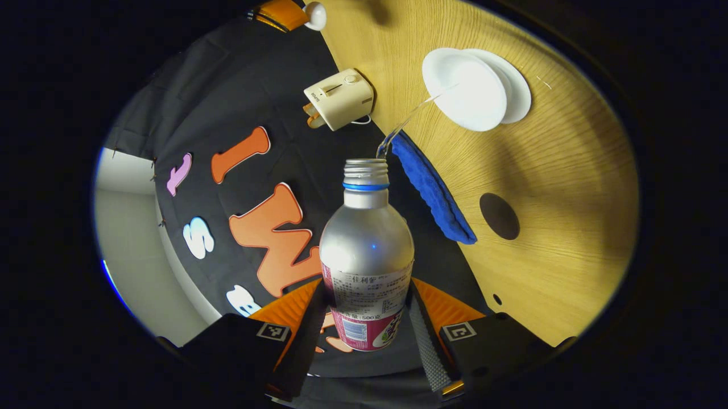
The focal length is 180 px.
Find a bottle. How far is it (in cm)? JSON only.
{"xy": [365, 246], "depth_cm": 9.2}
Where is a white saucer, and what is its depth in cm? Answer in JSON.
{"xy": [471, 104], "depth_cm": 9.3}
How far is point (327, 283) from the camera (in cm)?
11.0
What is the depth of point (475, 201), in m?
0.272
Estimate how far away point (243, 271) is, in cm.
50.4
